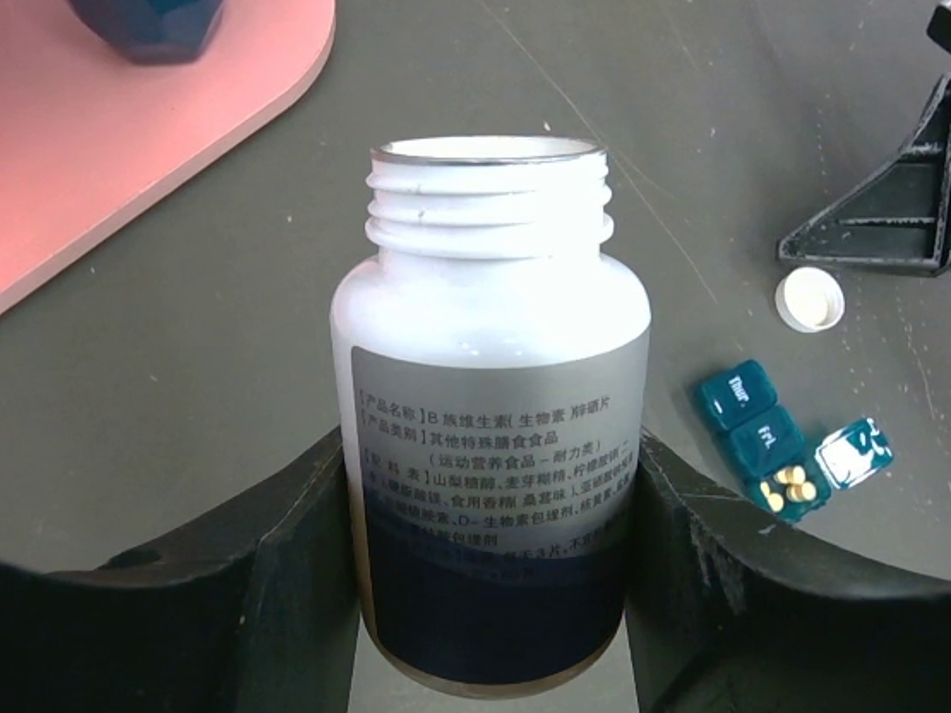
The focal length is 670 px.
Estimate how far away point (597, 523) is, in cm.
10.8
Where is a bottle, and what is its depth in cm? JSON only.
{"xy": [489, 336], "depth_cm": 9.2}
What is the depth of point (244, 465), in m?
0.338
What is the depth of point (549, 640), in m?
0.109
